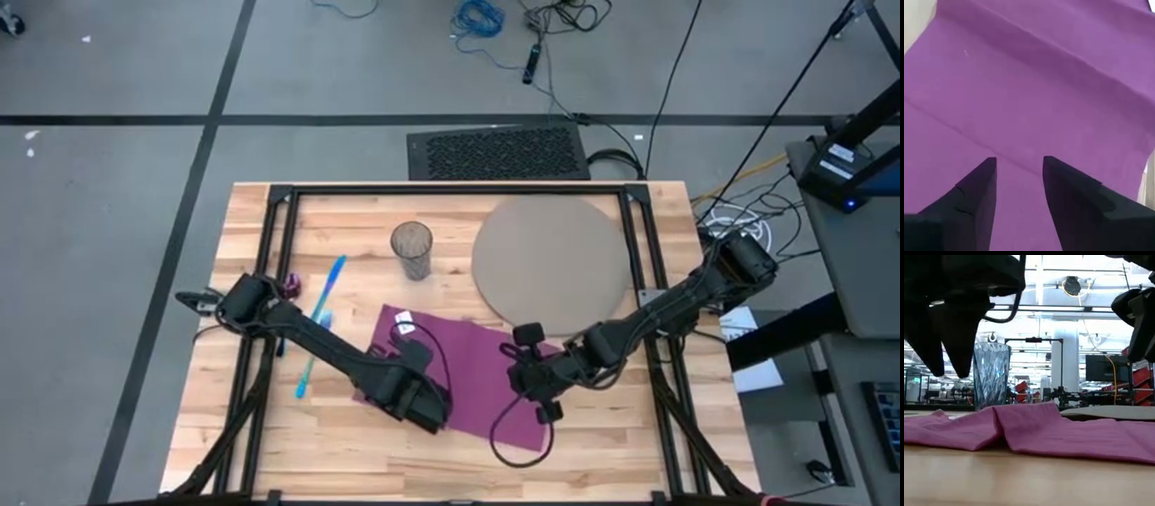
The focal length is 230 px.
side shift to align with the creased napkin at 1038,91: 1.1 inches to the right
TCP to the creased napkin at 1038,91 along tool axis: 4.3 inches
